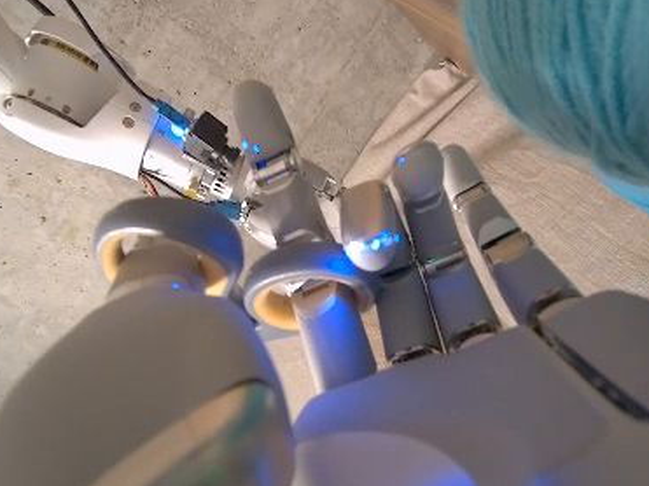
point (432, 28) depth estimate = 699mm
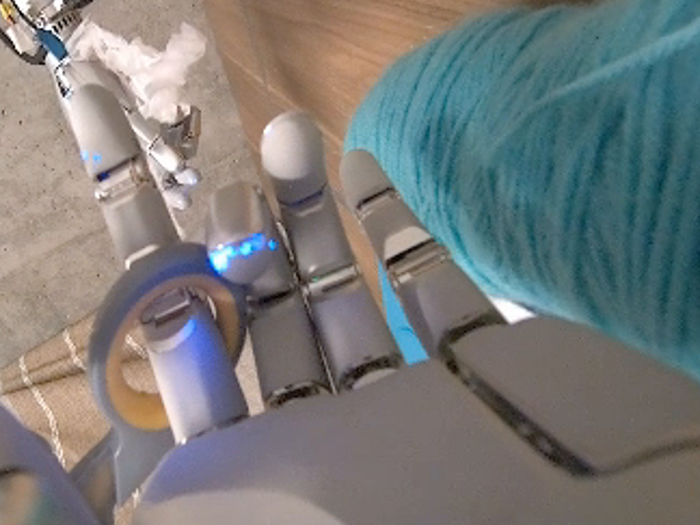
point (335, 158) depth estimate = 562mm
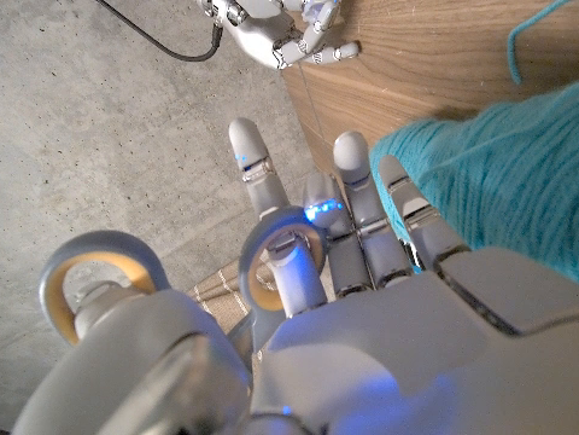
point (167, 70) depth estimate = 768mm
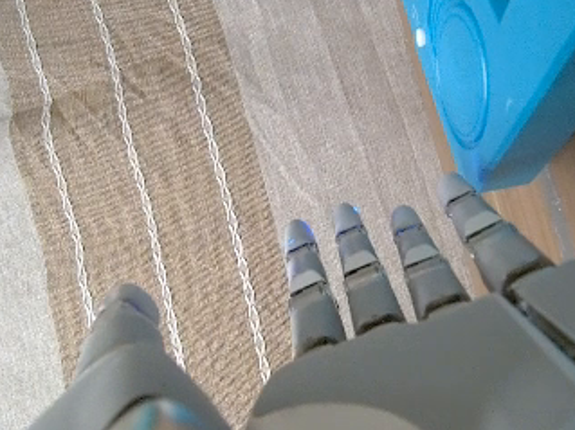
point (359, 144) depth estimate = 511mm
